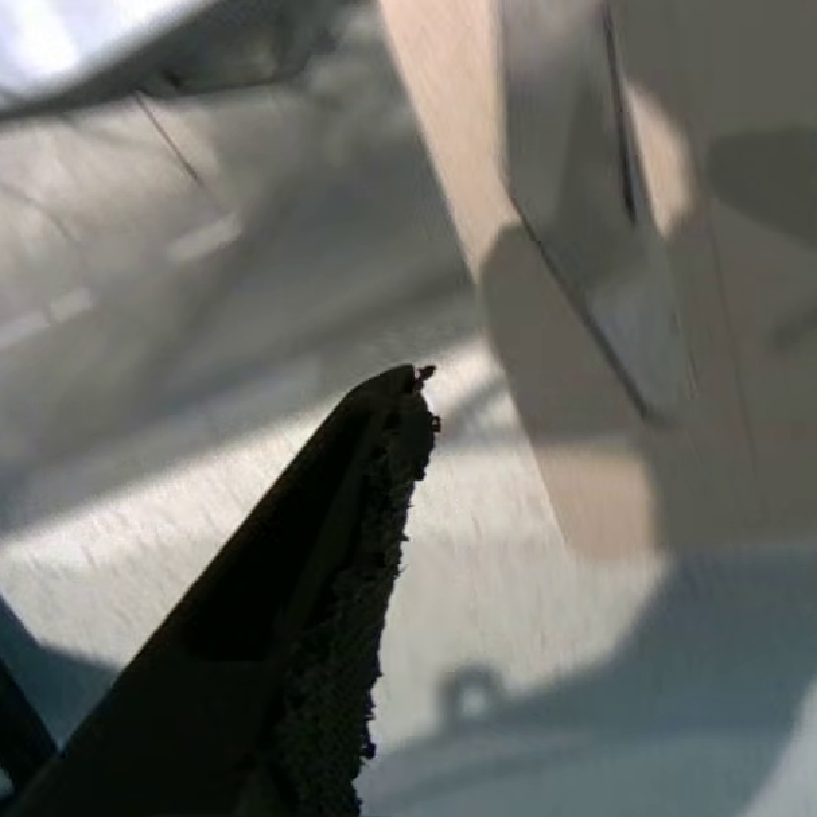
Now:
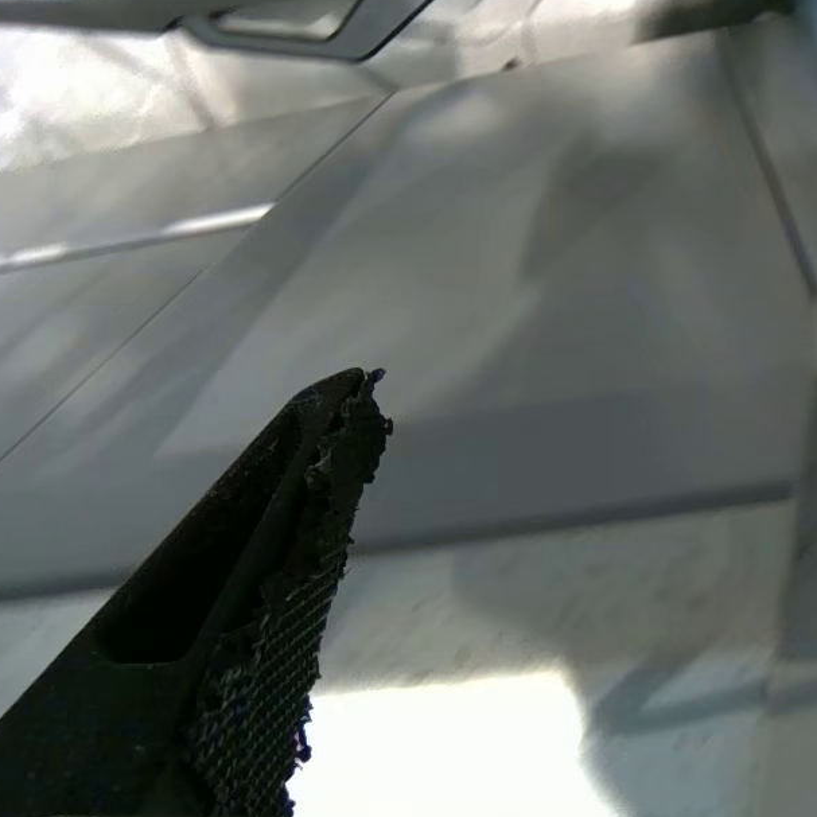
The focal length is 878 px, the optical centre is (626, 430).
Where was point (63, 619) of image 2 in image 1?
[106, 465]
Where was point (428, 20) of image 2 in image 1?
[355, 39]
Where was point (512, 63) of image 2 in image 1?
hidden
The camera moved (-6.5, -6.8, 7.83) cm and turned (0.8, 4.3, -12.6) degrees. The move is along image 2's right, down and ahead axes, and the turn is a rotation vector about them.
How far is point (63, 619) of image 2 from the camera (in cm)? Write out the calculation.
Same point in image 1: (106, 465)
Lens distortion: small
Corrected for the turn = (106, 465) rotated by (-0.8, -4.3, 12.6) degrees = (17, 352)
Disparity in y = 352 - 619 = -267 px
Pixels from centre = 352 - 430 = -78 px
Depth = (focal length * move down - pixels from centre * move ahead) / disparity = (878 * (-6.8) - (-78) * 7.83) / (-267) = (-5970.4 - (-610.74)) / (-267) = -5359.66 / (-267) = 20.1 cm
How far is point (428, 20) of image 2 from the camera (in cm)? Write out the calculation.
Same point in image 1: (355, 39)
Lens distortion: small
Corrected for the turn = (355, 39) rotated by (-0.8, -4.3, 12.6) degrees = (377, -13)
Disparity in x = 377 - 428 = -51 px
Pixels from centre = 377 - 626 = -249 px
Depth = (focal length * move right - pixels from centre * move ahead) / disparity = (878 * (-6.5) - (-249) * 7.83) / (-51) = (-5707 - (-1949.67)) / (-51) = -3757.33 / (-51) = 73.7 cm
